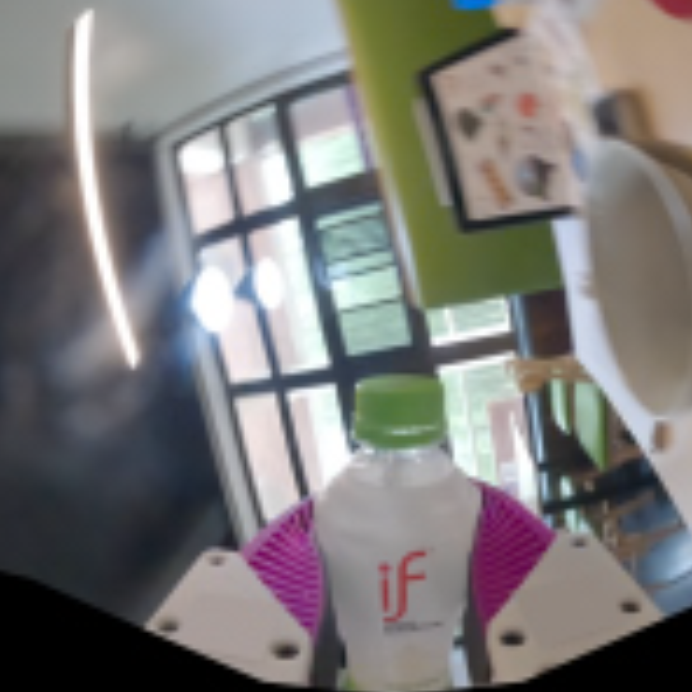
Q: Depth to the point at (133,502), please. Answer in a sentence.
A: The camera is separated from the point at (133,502) by 2.50m.
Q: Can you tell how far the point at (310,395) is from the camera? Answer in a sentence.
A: The point at (310,395) sits 3.38m from the camera.
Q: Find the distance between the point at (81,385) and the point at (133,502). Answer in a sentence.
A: Going straight from the point at (81,385) to the point at (133,502) covers 0.90m.
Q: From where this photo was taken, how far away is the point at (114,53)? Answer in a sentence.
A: The scene depth at the point at (114,53) is 1.46m.
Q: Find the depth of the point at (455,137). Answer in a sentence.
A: From where the picture was taken, the point at (455,137) is about 0.48m away.
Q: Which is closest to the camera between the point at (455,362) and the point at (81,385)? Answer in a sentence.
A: Of the point at (81,385) and the point at (455,362), the one nearer the lens is the point at (81,385).
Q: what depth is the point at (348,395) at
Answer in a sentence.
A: In camera coordinates, the point at (348,395) has a depth of 3.29m.
